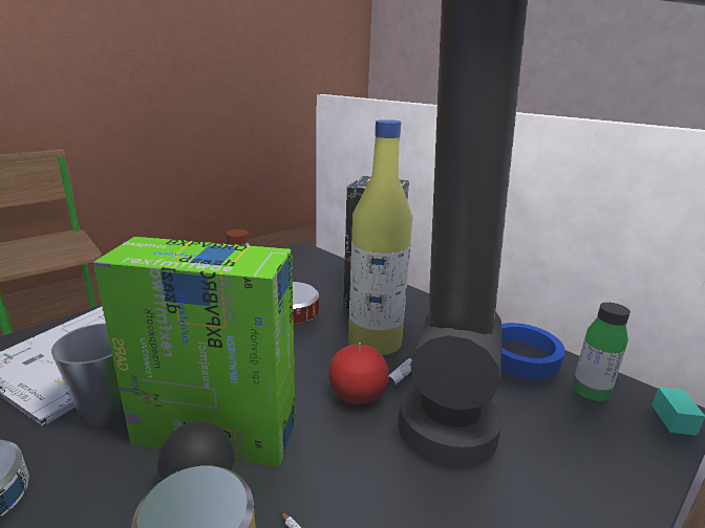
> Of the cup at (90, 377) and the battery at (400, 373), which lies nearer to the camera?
The cup.
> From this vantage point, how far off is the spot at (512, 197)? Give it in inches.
28.1 inches.
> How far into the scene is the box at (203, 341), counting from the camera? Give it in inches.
16.1 inches.
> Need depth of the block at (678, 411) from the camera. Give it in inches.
20.6 inches.
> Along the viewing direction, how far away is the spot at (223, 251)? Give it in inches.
16.6 inches.
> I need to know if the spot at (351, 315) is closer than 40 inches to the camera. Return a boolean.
True
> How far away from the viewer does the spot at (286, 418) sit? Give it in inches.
18.6 inches.
